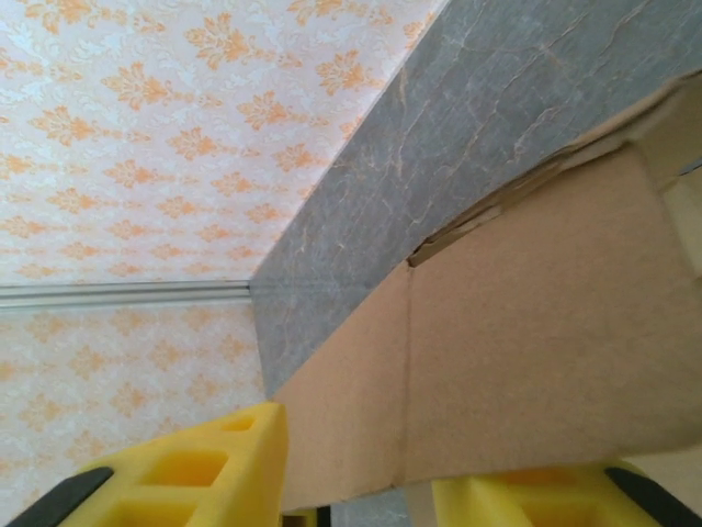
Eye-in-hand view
> how far is the cardboard at (532, 339) off the gripper centerline, left or right? Reply in plain English.
To line the gripper up with the cardboard at (532, 339), it needs to move 2.7 centimeters to the right.
> How much higher or lower than the tool line is the cardboard at (532, 339), as seen by the wrist camera? Reply in plain English.
Seen from the wrist camera, the cardboard at (532, 339) sits off the gripper axis vertically, at 3.3 centimeters up.
> From this vantage point, how far off is the cardboard at (532, 339)? Reply in plain English.
The camera sees the cardboard at (532, 339) at a depth of 6.5 centimeters.
